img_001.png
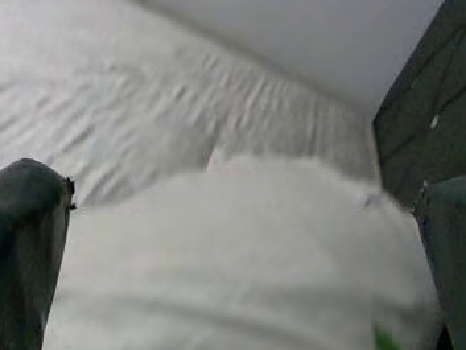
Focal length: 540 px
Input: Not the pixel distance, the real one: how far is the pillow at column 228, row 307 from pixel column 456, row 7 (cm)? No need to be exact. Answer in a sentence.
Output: The pillow at column 228, row 307 and pixel column 456, row 7 sit about 97 centimetres from each other.
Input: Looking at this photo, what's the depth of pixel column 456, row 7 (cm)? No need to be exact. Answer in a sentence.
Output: The distance from the camera to pixel column 456, row 7 is 110 centimetres.
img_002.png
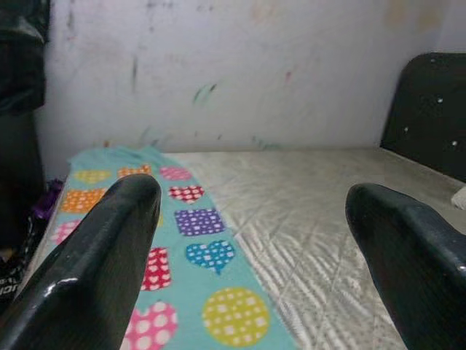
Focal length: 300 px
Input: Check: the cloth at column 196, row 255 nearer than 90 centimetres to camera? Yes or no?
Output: yes
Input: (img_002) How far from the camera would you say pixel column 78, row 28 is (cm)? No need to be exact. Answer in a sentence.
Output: The estimated depth of pixel column 78, row 28 from the camera is 104 centimetres.
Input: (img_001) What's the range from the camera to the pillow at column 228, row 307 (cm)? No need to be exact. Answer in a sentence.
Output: The pillow at column 228, row 307 appears at a camera distance of 35 centimetres.
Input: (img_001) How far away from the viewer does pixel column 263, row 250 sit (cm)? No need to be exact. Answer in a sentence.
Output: Looking through the camera, pixel column 263, row 250 is about 41 centimetres away.
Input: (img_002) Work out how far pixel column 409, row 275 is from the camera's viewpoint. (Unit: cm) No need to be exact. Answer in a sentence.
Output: In camera coordinates, pixel column 409, row 275 has a depth of 7 centimetres.
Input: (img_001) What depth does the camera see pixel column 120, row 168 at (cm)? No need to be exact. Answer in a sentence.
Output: Seen from the camera, pixel column 120, row 168 lies at a depth of 71 centimetres.
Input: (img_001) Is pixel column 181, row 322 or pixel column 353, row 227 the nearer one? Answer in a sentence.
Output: Out of pixel column 181, row 322 and pixel column 353, row 227, closest to the camera is pixel column 181, row 322.
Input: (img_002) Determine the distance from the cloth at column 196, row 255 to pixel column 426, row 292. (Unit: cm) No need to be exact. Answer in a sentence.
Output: The direct distance between the cloth at column 196, row 255 and pixel column 426, row 292 works out to 65 centimetres.
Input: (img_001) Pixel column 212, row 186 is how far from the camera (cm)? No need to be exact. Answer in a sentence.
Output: Pixel column 212, row 186 has a depth from the camera of 51 centimetres.
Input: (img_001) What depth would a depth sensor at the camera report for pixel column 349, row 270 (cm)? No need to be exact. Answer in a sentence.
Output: The photo places pixel column 349, row 270 at a depth of 44 centimetres.
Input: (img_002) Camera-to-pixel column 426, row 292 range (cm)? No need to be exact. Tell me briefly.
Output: Pixel column 426, row 292 is at a depth of 7 centimetres.
